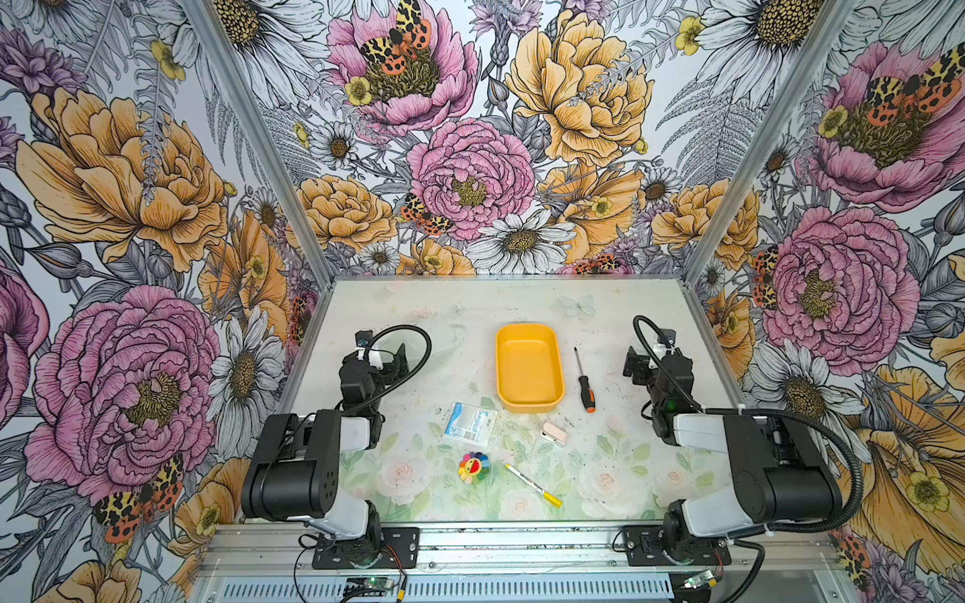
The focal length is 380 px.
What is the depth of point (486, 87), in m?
0.849
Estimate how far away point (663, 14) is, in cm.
75.6
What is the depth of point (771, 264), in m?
0.928
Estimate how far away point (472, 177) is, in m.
1.008
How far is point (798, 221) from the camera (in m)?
0.845
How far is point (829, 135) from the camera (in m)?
0.765
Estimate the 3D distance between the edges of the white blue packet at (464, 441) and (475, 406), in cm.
8.7
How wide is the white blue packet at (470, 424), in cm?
10.9
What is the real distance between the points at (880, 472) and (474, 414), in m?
0.769
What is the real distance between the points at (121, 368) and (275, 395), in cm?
43.1
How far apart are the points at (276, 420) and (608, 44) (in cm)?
91.6
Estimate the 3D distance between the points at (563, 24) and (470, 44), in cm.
19.1
